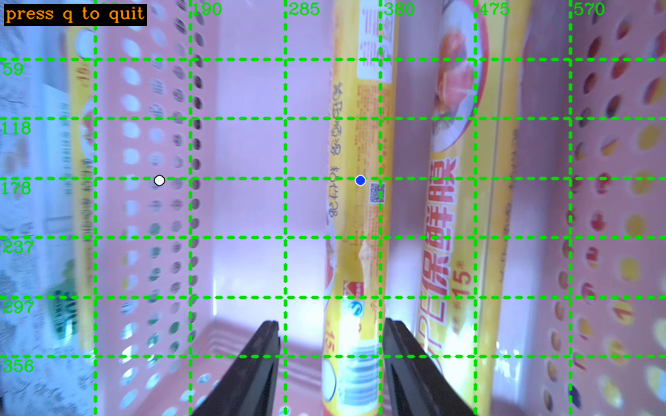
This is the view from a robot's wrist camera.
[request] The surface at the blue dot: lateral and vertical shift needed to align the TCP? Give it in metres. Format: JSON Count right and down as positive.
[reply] {"right_m": 0.016, "down_m": -0.041}
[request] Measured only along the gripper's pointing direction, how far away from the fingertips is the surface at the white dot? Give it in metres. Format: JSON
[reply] {"value_m": 0.088}
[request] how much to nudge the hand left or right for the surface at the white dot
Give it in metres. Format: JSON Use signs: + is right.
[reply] {"right_m": -0.119}
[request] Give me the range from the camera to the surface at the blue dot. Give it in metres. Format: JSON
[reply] {"value_m": 0.128}
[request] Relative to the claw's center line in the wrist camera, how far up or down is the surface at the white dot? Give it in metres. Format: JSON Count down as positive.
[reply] {"down_m": -0.029}
